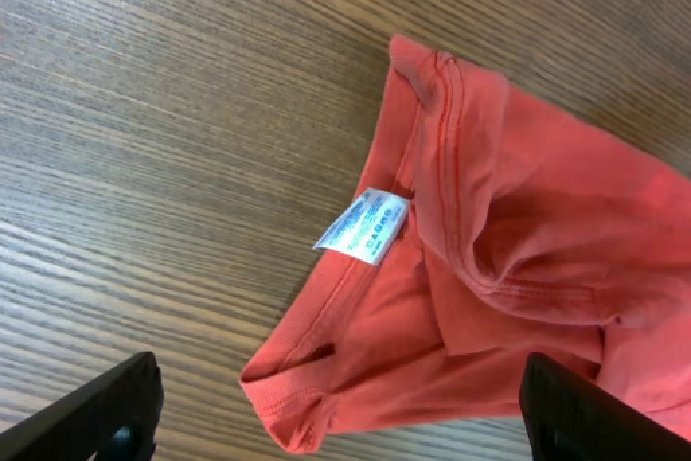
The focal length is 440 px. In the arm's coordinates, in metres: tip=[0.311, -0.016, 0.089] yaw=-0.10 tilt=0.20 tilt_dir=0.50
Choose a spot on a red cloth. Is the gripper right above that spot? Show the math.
Red cloth: pixel (569, 257)
Spot straight below the gripper: (304, 217)
Error right in the image ≈ 0.117 m
Error up in the image ≈ -0.017 m
Image right, in the arm's axes = (cos(yaw), sin(yaw)) = (cos(-0.10), sin(-0.10)) = (0.995, -0.100)
Image up, in the arm's axes = (-sin(yaw), cos(yaw)) = (0.100, 0.995)
Move = error right × image right + error up × image up = 0.117 × (0.995, -0.100) + (-0.017) × (0.100, 0.995) = (0.115, -0.029) m
Target = tip + move = (0.311, -0.016) + (0.115, -0.029) = (0.426, -0.045) m
Distance to move = √(0.115² + (-0.029)²) = 0.119 m
Lined up (within 0.02 m)? 0.119 ≥ 0.02, so no
